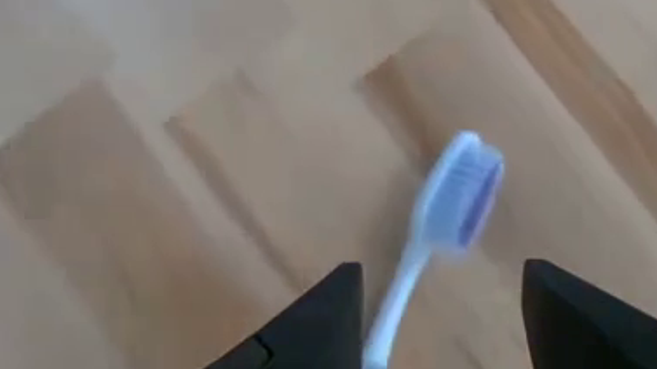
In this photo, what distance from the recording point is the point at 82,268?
0.506 ft

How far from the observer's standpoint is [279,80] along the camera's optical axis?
0.503 feet

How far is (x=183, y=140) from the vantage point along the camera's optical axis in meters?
0.15

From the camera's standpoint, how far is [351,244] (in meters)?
0.15

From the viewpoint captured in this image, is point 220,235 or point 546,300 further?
point 220,235

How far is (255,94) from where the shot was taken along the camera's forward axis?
0.15 meters

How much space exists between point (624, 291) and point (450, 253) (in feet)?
0.16

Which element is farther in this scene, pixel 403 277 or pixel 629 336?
pixel 403 277

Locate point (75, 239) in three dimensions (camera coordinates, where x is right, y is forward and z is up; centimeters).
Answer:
(-6.5, 15.5, -1.4)

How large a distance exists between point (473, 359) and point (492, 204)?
0.04 m

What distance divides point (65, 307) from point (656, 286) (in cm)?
15.7

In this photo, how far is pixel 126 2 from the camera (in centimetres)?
15.8

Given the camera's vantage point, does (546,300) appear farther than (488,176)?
No

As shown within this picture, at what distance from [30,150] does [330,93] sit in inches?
3.15

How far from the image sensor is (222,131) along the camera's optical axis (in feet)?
0.50

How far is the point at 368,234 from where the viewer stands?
0.490ft

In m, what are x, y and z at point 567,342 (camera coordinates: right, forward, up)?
(0.035, 0.079, -0.023)

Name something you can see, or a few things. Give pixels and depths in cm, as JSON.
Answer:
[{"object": "loose purple-and-white toothbrush", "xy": [448, 202], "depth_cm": 14.4}]
